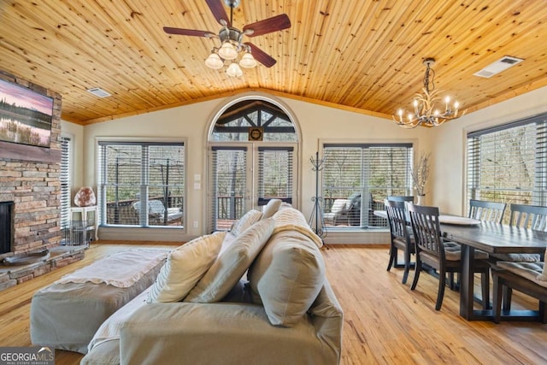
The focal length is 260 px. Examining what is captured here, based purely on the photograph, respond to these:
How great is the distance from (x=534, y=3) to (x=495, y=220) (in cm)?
235

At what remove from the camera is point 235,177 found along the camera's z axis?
5414 millimetres

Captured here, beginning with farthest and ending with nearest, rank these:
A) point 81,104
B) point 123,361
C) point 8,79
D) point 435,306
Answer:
point 81,104, point 8,79, point 435,306, point 123,361

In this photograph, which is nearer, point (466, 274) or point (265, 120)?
point (466, 274)

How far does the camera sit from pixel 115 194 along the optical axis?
214 inches

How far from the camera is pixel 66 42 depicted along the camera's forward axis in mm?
2928

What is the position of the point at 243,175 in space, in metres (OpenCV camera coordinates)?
(-0.62, -0.14, 5.40)

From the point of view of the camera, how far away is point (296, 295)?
1179 millimetres

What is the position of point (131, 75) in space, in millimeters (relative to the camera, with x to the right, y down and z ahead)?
(-2102, -1578, 3900)

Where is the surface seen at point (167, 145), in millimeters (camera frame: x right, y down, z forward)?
(-2161, -747, 5363)

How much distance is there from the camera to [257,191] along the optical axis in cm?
541

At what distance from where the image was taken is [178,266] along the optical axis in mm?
1348

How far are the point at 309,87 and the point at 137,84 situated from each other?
2868mm

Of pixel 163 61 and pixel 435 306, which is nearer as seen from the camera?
pixel 435 306

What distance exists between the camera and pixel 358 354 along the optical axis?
6.27 feet

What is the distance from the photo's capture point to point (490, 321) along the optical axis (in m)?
2.37

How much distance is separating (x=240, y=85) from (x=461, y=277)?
448 centimetres

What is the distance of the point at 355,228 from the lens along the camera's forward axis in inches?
211

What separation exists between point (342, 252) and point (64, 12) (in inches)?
188

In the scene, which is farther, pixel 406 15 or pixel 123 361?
pixel 406 15

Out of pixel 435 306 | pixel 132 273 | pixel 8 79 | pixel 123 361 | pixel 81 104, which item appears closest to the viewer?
pixel 123 361

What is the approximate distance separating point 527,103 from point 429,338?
329cm

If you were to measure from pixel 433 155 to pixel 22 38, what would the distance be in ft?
20.7
